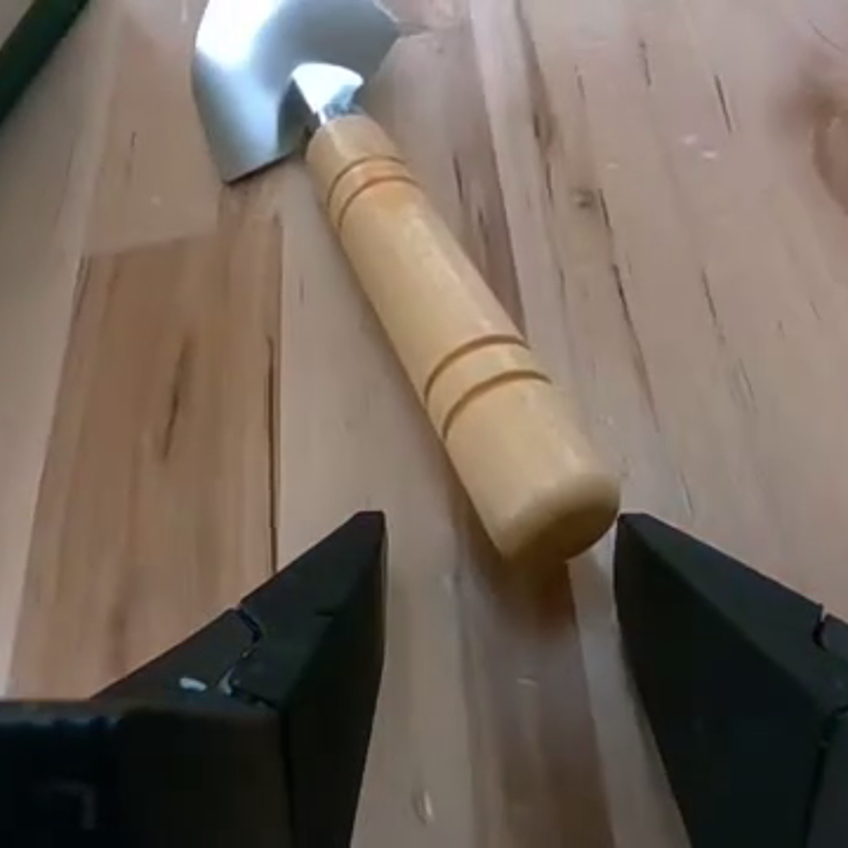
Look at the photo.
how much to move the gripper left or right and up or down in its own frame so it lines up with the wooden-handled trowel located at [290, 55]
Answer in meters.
0.041 m left / 0.076 m up
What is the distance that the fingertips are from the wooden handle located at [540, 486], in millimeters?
17 mm
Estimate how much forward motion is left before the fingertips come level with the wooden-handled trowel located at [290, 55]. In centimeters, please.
8.5 cm
